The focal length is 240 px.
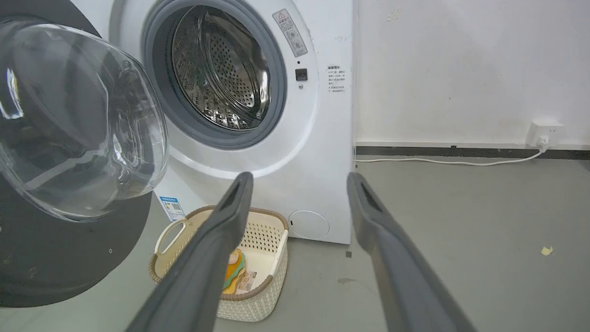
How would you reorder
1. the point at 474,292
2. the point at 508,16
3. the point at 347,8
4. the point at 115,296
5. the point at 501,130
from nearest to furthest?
the point at 347,8 → the point at 474,292 → the point at 115,296 → the point at 508,16 → the point at 501,130

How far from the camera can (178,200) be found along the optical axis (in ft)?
2.41

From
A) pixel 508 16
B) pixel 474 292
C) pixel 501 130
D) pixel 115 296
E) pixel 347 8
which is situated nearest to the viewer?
pixel 347 8

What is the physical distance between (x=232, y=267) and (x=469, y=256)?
618 mm

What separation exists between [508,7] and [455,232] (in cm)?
71.0

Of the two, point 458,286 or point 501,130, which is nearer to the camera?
point 458,286

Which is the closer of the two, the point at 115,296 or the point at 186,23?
the point at 186,23

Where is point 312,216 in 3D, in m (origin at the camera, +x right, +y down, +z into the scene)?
(0.046, 0.132, 0.624)

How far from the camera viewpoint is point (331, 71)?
417 mm

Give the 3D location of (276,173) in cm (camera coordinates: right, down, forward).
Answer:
(-4.7, 1.7, 57.3)

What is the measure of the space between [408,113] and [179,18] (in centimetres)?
83.7

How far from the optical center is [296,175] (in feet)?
1.84

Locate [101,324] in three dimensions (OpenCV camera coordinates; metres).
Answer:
(-0.488, 0.401, 0.566)

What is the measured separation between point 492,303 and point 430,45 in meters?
0.78

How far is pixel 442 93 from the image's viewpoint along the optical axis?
87.2cm

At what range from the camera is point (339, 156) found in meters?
0.51

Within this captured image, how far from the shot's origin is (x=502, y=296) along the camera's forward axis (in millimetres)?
517

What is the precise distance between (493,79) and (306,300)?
37.30 inches

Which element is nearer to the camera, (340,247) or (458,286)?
(458,286)

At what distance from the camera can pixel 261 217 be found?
0.63 metres

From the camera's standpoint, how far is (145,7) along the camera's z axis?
462mm

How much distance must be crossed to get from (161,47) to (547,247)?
1.09m

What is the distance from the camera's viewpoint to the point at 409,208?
783 millimetres
